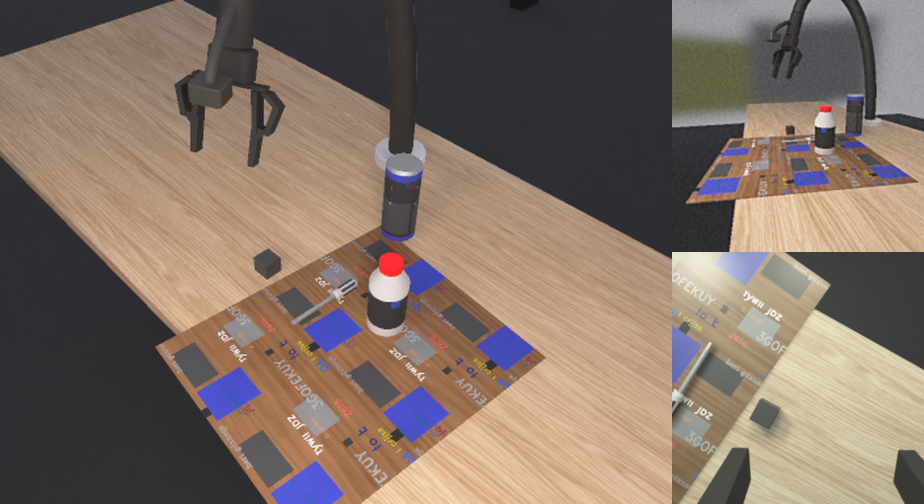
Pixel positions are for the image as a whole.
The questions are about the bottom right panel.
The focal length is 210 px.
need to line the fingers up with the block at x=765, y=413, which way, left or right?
Left for the block at x=765, y=413.

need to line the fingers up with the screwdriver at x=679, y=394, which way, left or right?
Left for the screwdriver at x=679, y=394.

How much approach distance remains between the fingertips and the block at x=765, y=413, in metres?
0.151 m in the pointing direction.

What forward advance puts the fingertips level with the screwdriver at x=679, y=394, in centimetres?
16.6 cm forward.

